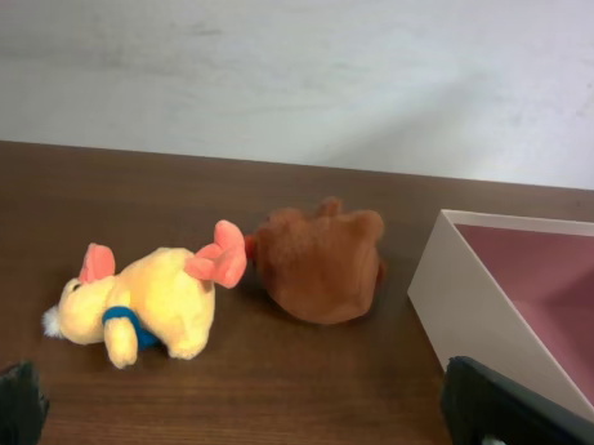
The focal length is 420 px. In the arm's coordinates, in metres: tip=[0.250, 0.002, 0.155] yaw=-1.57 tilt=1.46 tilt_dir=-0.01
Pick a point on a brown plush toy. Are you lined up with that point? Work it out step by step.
Brown plush toy: at (313, 253)
Where the gripper would land, going straight down: below the picture
Gap right in the picture ≈ 0.061 m
Gap up in the picture ≈ 0.206 m
Picture right, in the arm's axes = (cos(yaw), sin(yaw)) = (cos(-1.57), sin(-1.57)) = (0.001, -1.000)
Picture up, in the arm's axes = (-sin(yaw), cos(yaw)) = (1.000, 0.001)
Move = gap right × picture right + gap up × picture up = 0.061 × (0.001, -1.000) + 0.206 × (1.000, 0.001) = (0.206, -0.061) m
Target = tip + move = (0.250, 0.002) + (0.206, -0.061) = (0.456, -0.059) m
Distance to move = √(0.206² + (-0.061)²) = 0.215 m
Lined up (within 0.02 m)? 0.215 ≥ 0.02, so no
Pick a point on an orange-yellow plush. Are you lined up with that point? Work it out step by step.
Orange-yellow plush: at (147, 305)
Where the gripper would land, going straight down: below the picture
Gap right in the picture ≈ -0.056 m
Gap up in the picture ≈ 0.149 m
Picture right, in the arm's axes = (cos(yaw), sin(yaw)) = (cos(-1.57), sin(-1.57)) = (0.001, -1.000)
Picture up, in the arm's axes = (-sin(yaw), cos(yaw)) = (1.000, 0.001)
Move = gap right × picture right + gap up × picture up = -0.056 × (0.001, -1.000) + 0.149 × (1.000, 0.001) = (0.149, 0.056) m
Target = tip + move = (0.250, 0.002) + (0.149, 0.056) = (0.399, 0.058) m
Distance to move = √(0.149² + 0.056²) = 0.159 m
Lined up (within 0.02 m)? 0.159 ≥ 0.02, so no
